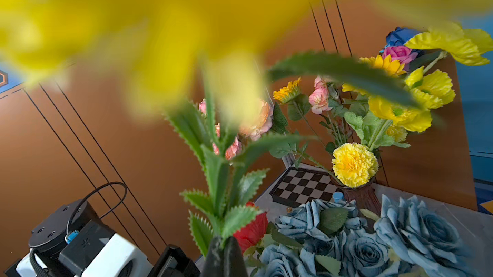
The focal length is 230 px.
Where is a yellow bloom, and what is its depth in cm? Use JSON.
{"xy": [354, 161], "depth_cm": 40.5}
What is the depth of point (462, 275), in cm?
20.0
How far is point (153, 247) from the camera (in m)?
0.821
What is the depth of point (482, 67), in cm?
45.6
